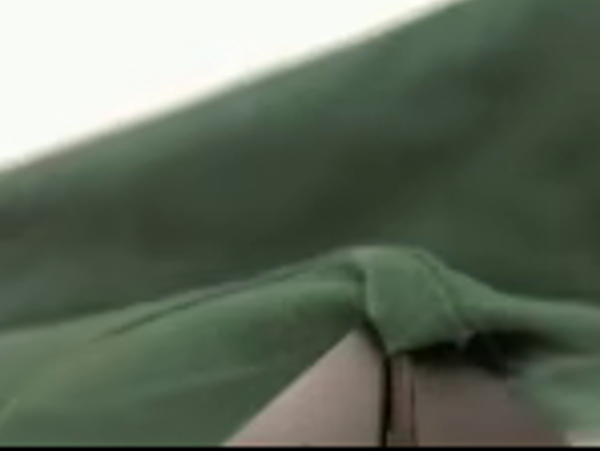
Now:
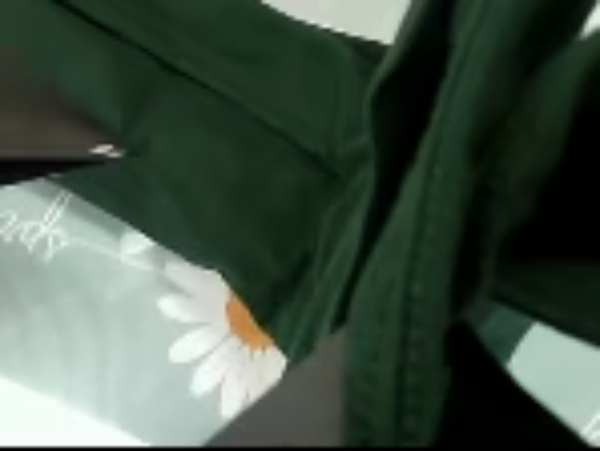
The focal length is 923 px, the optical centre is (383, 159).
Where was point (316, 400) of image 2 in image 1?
on the gripper
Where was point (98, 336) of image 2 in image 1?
out of view
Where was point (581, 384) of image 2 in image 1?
out of view
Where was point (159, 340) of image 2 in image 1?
out of view
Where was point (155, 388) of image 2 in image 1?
out of view
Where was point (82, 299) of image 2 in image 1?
out of view
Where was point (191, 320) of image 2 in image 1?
out of view
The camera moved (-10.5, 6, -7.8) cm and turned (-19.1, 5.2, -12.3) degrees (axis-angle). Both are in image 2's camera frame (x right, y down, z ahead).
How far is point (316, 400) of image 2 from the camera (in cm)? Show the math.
In image 1: it moves with the camera, so can't triangulate
Depth by eye: about 14.7 cm
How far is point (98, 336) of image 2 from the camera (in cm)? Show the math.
In image 1: out of view, so can't triangulate
Depth by eye: about 52.9 cm
